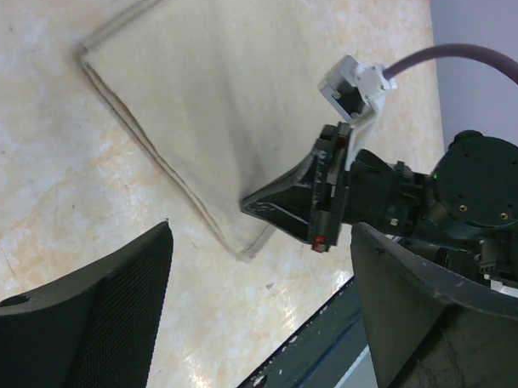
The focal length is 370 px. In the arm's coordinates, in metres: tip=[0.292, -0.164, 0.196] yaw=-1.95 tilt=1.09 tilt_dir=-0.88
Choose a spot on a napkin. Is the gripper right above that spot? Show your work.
Napkin: at (219, 91)
Where the gripper would land: (100, 212)
Gap right in the picture ≈ 0.109 m
Gap up in the picture ≈ 0.113 m
Picture right, in the arm's axes = (cos(yaw), sin(yaw)) = (cos(-1.95), sin(-1.95)) = (-0.370, -0.929)
Picture up, in the arm's axes = (-sin(yaw), cos(yaw)) = (0.929, -0.370)
Move = gap right × picture right + gap up × picture up = 0.109 × (-0.370, -0.929) + 0.113 × (0.929, -0.370) = (0.065, -0.143) m
Goal = tip + move = (0.292, -0.164) + (0.065, -0.143) = (0.357, -0.307) m
Length of the move = √(0.065² + (-0.143)²) = 0.157 m
Lined up (within 0.02 m)? 0.157 ≥ 0.02, so no
